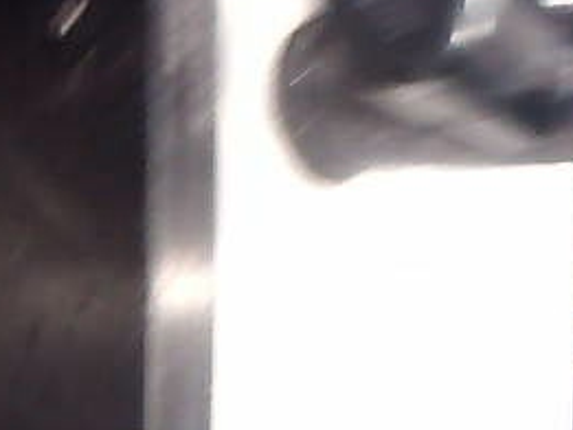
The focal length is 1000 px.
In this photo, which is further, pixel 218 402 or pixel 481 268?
pixel 481 268

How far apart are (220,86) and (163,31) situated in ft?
0.080

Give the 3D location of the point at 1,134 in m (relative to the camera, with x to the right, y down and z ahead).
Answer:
(-0.073, -0.020, 0.269)

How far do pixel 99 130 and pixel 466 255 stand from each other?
0.498 feet

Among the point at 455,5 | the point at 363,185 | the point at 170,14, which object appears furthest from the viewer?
the point at 363,185

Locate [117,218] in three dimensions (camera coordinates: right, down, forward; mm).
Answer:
(-40, 1, 245)

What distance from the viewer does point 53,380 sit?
0.830ft

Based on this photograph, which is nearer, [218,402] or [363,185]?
[218,402]

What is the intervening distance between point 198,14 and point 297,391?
0.113 meters

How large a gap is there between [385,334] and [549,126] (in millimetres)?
106

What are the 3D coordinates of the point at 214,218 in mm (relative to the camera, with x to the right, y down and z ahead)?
(-18, 1, 259)

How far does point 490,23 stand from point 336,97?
0.082 meters

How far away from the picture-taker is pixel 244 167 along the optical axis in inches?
10.77

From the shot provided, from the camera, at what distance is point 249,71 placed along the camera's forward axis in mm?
273

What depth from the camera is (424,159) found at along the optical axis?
29.2 centimetres

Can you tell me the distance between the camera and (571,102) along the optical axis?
9.88 inches

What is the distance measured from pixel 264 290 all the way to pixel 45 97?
7.7 centimetres

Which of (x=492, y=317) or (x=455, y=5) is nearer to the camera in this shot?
(x=455, y=5)

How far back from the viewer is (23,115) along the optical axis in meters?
0.265

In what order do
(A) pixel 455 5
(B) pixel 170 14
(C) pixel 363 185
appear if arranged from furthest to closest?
1. (C) pixel 363 185
2. (B) pixel 170 14
3. (A) pixel 455 5

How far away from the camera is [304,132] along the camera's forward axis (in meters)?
0.295

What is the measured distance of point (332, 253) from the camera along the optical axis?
31.1cm

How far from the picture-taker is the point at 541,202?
33.6 cm
